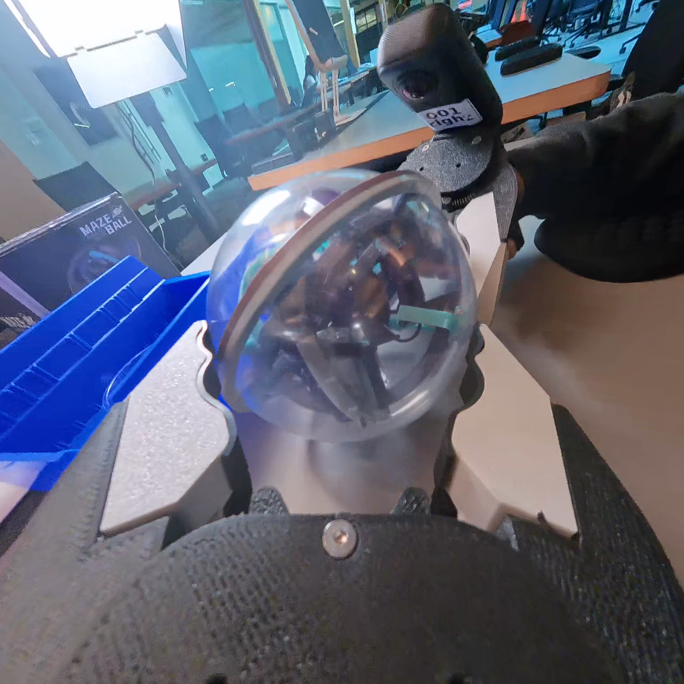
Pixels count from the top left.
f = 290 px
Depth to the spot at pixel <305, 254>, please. 10.2 cm
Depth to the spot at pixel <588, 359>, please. 20.1 cm
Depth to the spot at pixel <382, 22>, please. 487.1 cm
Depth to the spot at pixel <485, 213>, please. 19.2 cm
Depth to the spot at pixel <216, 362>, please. 11.6 cm
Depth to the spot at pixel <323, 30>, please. 91.9 cm
